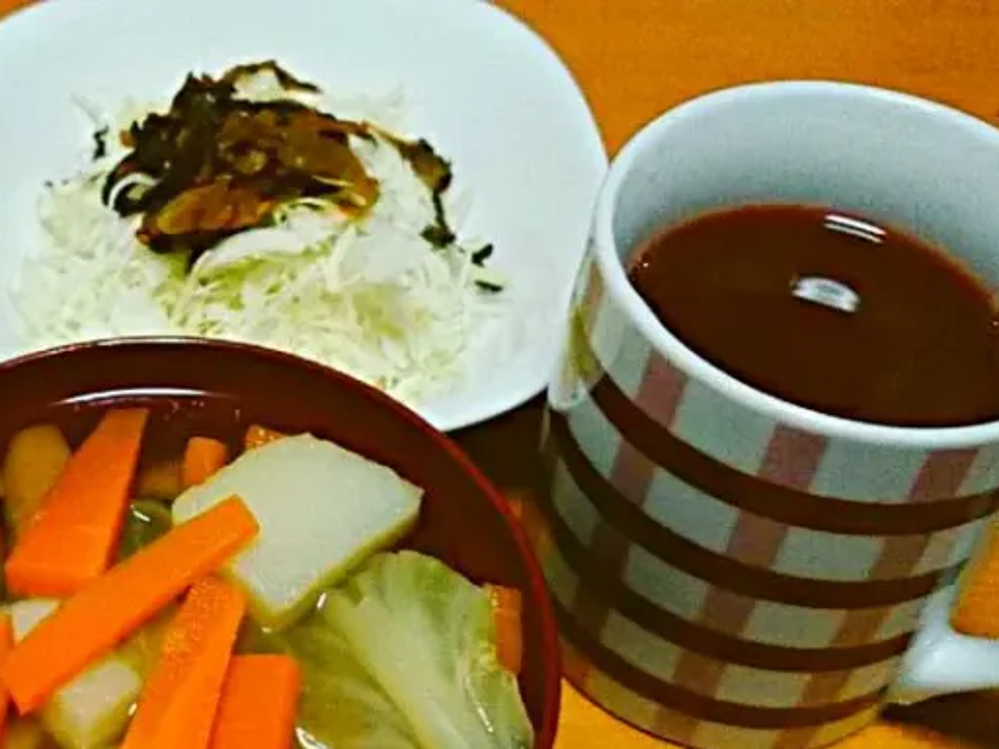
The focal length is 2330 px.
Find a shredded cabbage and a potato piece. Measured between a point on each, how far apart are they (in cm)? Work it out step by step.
Shredded cabbage: pixel (272, 274), depth ≈ 44.4 cm
Potato piece: pixel (305, 519), depth ≈ 35.6 cm
Offset in the image plane ≈ 4.7 cm
Depth offset = 44.4 − 35.6 = 8.8 cm
Distance = √(offset in the image plane² + depth offset²) = √(4.7² + 8.8²) = 10.0 cm
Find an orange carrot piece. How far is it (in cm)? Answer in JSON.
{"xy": [168, 734], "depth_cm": 33.1}
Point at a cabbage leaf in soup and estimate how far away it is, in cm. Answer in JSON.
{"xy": [438, 673], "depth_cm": 34.2}
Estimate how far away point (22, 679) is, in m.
0.341
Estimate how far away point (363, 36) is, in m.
0.489
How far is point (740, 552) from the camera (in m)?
0.341
